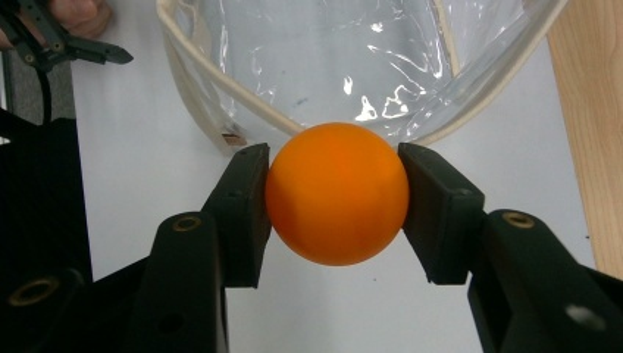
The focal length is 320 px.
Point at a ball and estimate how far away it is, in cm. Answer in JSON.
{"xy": [337, 193], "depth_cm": 8.8}
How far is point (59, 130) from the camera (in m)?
0.47
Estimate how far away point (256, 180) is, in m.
0.09
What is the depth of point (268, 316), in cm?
31.9
